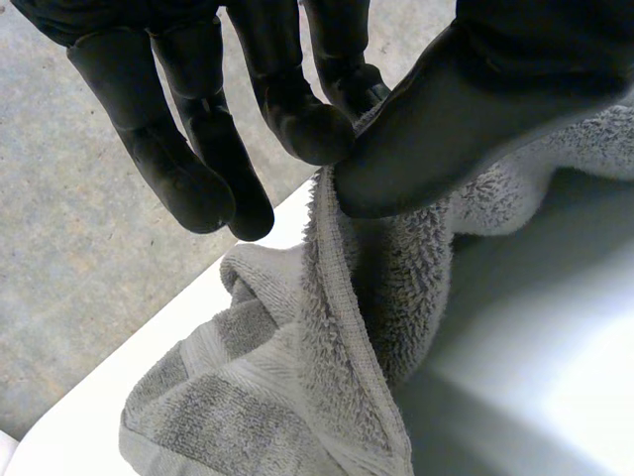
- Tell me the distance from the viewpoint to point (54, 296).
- 24.6 in
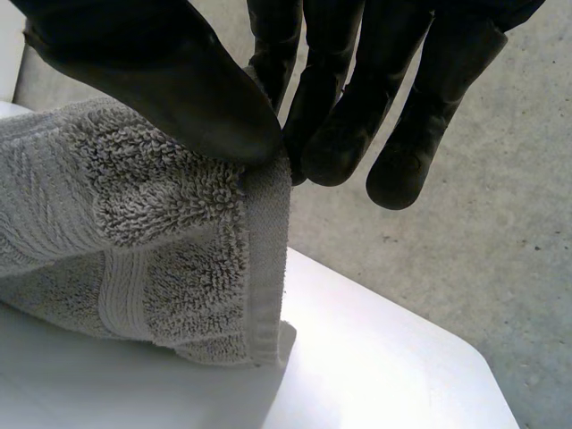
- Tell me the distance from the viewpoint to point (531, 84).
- 22.9 in
